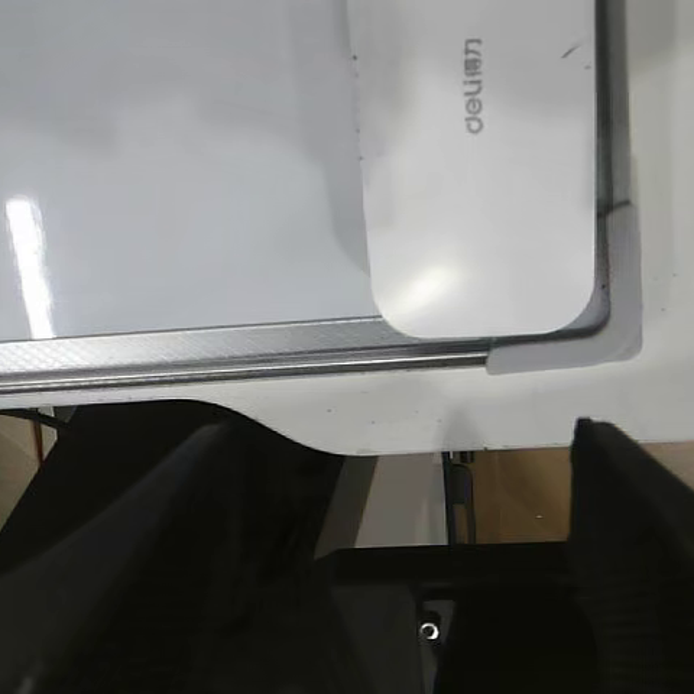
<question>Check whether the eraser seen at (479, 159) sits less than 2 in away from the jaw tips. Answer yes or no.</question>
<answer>no</answer>
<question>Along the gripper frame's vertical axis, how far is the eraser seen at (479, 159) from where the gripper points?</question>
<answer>1.4 in up</answer>
